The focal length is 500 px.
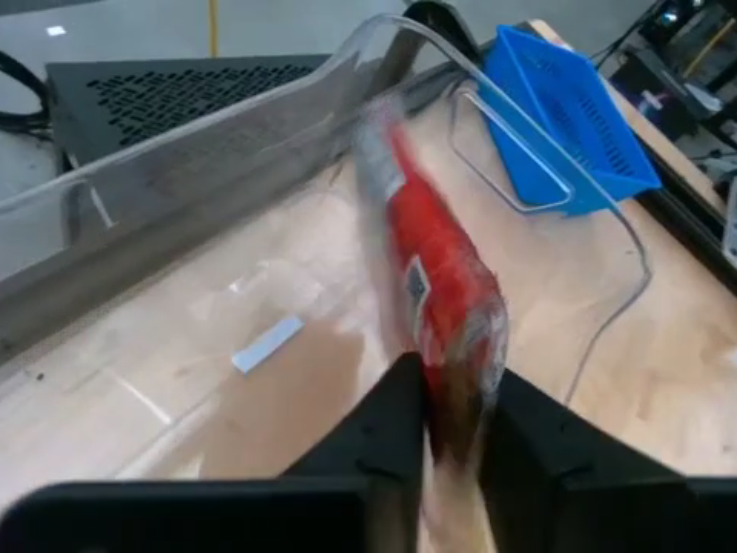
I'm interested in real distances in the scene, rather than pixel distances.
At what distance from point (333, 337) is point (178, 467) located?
0.280 feet

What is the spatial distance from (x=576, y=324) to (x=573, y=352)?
0.073 ft

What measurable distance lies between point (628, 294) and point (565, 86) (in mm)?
202

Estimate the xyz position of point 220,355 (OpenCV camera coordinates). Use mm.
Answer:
(-62, 33, 211)

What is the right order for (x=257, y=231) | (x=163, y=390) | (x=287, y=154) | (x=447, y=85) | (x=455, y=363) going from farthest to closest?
(x=447, y=85) → (x=287, y=154) → (x=257, y=231) → (x=163, y=390) → (x=455, y=363)

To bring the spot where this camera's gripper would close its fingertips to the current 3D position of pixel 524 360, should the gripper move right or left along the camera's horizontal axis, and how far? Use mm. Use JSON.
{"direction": "right", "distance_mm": 75}

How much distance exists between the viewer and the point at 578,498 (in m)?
0.053

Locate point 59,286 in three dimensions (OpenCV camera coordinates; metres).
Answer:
(-0.113, 0.004, 0.186)

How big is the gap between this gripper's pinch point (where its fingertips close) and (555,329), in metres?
0.224

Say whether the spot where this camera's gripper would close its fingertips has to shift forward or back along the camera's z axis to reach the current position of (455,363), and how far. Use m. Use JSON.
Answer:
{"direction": "back", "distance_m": 0.024}

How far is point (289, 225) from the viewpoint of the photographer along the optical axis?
0.259 meters

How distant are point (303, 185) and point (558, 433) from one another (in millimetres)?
224

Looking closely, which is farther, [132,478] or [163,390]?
[163,390]

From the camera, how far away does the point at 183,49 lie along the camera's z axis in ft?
4.680

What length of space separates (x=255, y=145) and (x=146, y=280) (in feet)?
0.287

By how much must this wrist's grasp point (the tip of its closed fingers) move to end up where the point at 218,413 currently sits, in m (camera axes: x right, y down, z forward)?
(-0.075, 0.034, 0.090)

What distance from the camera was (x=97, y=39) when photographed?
1320 mm

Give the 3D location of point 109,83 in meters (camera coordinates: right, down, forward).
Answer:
(-0.307, -0.229, 0.607)

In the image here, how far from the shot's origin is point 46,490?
3.6cm

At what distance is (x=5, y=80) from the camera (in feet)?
3.660

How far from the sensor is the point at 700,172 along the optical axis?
52.6 centimetres

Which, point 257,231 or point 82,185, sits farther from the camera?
point 257,231

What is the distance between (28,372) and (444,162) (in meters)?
0.264

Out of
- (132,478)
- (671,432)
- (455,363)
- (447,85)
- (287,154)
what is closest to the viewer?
(455,363)

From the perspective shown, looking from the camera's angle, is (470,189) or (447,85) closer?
(470,189)

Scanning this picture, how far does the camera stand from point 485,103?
389 millimetres

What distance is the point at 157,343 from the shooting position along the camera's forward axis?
0.664 feet
